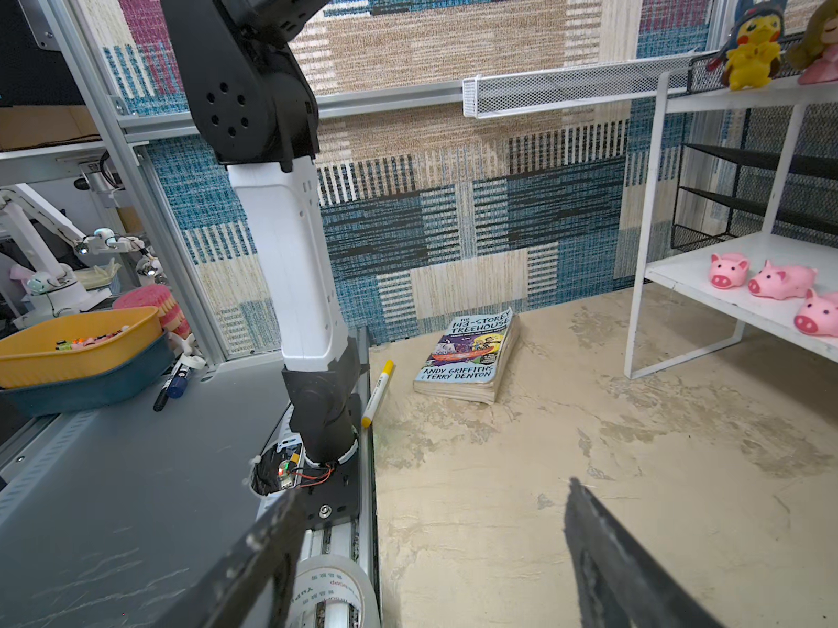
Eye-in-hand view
To line the gripper up with the shelf leg seen at x=665, y=77, it should move 23.3cm to the right and 12.2cm up.
Relative to my fingers, the toy seen at x=829, y=315 is on my right.
